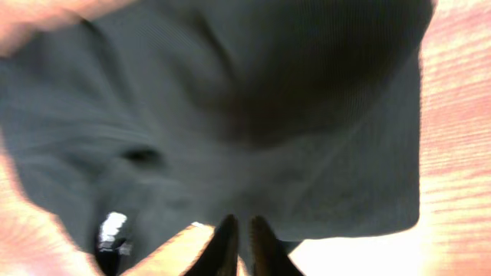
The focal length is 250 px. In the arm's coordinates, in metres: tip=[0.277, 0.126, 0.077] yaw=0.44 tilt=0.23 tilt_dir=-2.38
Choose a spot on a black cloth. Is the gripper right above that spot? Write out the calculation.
Black cloth: pixel (196, 110)
Going straight down, the gripper lands at: (267, 143)
Offset right in the picture: about -0.043 m
Offset up in the picture: about 0.019 m
Picture right, in the arm's axes = (cos(yaw), sin(yaw)) = (cos(0.44), sin(0.44)) = (0.905, 0.426)
Picture up, in the arm's axes = (-sin(yaw), cos(yaw)) = (-0.426, 0.905)
Move = offset right * picture right + offset up * picture up = -0.043 * (0.905, 0.426) + 0.019 * (-0.426, 0.905) = (-0.047, -0.001) m
Target = tip + move = (0.277, 0.126) + (-0.047, -0.001) = (0.230, 0.125) m
Length of the move = sqrt((-0.047)^2 + (-0.001)^2) = 0.047 m
Lined up (within 0.02 m)? 0.047 >= 0.02, so no
